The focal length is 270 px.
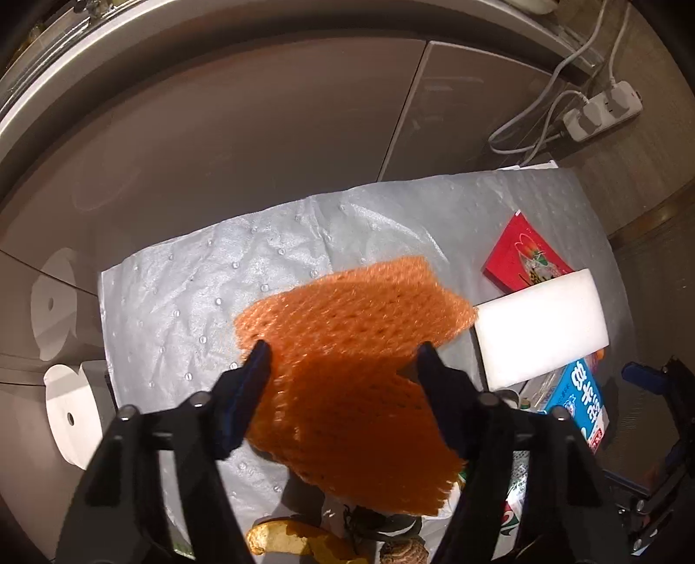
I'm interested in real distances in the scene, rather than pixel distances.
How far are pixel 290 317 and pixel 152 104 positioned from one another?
16.9 centimetres

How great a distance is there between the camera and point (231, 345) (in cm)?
16.0

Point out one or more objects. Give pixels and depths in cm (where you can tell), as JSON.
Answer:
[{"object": "white power strip", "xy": [603, 108]}, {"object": "silver sheet", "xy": [182, 295], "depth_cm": 16.5}, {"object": "orange foam net", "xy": [347, 329]}, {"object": "white-lidded bin", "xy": [70, 411]}]

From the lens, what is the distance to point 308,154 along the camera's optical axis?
24.0 cm

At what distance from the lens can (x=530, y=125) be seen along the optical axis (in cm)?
29.3

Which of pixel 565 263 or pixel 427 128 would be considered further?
pixel 427 128

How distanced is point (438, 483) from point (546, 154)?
55.3 cm

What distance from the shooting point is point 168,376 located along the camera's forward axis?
0.149 metres

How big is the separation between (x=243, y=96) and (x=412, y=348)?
19.7 cm

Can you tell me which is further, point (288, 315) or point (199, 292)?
point (199, 292)

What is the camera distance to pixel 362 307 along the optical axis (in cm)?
13.4

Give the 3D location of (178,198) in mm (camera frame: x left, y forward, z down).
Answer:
(156, 211, -80)

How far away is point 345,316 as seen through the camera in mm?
130

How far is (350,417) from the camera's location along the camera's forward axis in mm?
116

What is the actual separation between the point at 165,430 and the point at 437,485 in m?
0.126

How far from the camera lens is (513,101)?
0.235 metres

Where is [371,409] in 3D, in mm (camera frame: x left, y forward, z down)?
(-13, 117, 60)

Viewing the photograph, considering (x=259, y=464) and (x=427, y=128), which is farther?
(x=427, y=128)
